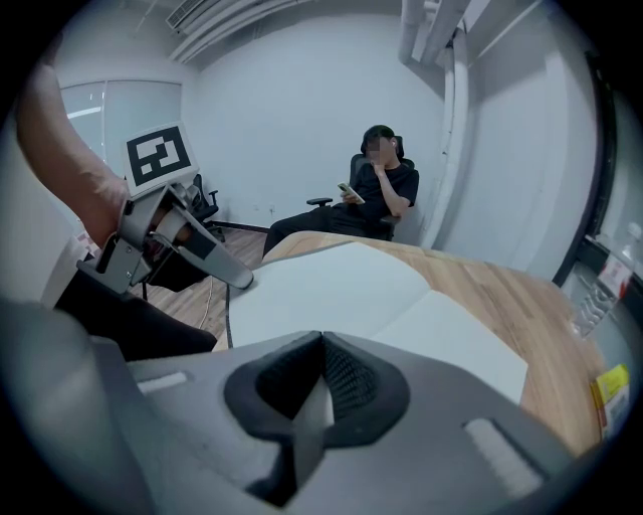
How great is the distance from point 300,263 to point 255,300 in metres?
0.084

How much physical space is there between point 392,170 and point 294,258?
98.0 centimetres

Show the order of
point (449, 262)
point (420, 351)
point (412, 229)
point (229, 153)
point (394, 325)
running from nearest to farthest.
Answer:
point (420, 351) < point (394, 325) < point (449, 262) < point (412, 229) < point (229, 153)

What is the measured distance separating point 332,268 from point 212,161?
260.3 centimetres

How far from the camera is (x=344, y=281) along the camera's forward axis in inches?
7.31

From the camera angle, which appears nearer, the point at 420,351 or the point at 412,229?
the point at 420,351

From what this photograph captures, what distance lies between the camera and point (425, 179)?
1.135 meters

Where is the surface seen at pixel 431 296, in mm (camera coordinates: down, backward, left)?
(46, -158, -132)

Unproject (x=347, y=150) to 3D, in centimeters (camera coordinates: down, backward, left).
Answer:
(-102.4, -125.8, -23.5)

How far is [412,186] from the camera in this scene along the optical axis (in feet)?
2.654

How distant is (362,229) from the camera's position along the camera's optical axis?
2.970ft

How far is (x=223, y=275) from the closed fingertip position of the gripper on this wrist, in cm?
11.3

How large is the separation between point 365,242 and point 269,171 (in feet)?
5.825

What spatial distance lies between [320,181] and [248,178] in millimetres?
970

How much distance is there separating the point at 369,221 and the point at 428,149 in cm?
97.3

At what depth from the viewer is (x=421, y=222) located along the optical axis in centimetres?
126.2

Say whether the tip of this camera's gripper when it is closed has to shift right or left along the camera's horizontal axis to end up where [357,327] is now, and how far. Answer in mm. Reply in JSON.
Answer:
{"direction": "right", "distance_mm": 38}

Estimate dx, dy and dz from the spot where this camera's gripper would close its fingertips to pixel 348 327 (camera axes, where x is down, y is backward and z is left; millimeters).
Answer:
(9, -22, -30)

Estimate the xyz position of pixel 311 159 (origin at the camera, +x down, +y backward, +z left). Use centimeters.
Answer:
(-101.1, -139.5, 10.7)

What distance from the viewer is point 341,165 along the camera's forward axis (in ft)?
4.423

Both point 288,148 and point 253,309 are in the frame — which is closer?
point 253,309

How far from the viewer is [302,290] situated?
0.169m

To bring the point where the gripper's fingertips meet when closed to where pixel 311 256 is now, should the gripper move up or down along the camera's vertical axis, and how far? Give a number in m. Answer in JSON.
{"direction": "up", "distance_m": 0.055}

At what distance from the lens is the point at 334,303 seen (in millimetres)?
155

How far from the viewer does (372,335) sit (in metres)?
0.121

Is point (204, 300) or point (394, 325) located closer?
point (394, 325)

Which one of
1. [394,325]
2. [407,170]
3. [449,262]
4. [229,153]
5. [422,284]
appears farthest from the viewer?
[229,153]
